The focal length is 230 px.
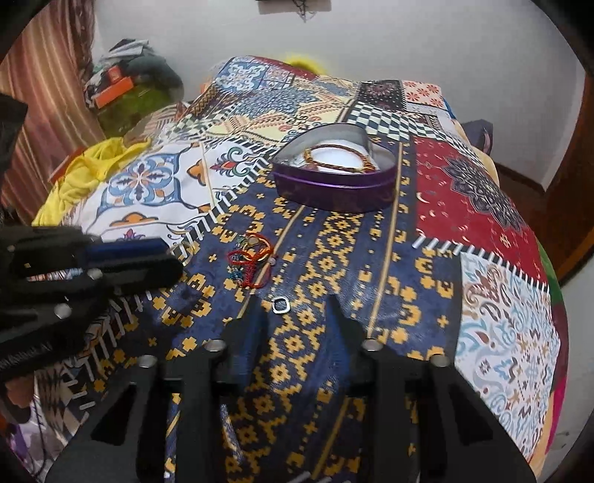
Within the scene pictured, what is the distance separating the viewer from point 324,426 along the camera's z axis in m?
0.082

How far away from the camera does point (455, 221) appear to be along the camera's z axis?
14.6 centimetres

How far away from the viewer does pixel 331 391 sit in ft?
0.309

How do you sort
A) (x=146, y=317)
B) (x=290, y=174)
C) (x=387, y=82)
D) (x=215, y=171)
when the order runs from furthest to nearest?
(x=387, y=82) → (x=215, y=171) → (x=290, y=174) → (x=146, y=317)

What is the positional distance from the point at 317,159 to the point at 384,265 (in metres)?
0.106

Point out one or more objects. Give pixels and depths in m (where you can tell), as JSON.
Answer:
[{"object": "patchwork cloth", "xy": [501, 334]}, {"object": "braided bracelet", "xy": [340, 160]}, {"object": "small silver ring", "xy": [280, 305]}, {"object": "purple heart-shaped tin", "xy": [334, 193], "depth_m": 0.161}]

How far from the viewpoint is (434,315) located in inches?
4.16

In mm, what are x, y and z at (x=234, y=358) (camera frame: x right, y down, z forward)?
(-19, 39, 72)

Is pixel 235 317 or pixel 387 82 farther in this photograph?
pixel 387 82

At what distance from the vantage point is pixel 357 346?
0.249 feet

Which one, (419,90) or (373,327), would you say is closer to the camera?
(373,327)

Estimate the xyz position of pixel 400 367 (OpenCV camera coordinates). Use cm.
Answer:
(3.7, 4.0, 6.2)

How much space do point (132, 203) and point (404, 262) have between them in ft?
0.759

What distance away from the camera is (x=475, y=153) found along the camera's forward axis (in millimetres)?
305

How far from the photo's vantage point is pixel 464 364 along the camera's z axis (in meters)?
0.084

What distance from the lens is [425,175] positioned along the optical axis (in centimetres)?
18.6

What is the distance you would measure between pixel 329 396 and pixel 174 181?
22.3 centimetres

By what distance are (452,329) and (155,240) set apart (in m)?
0.180
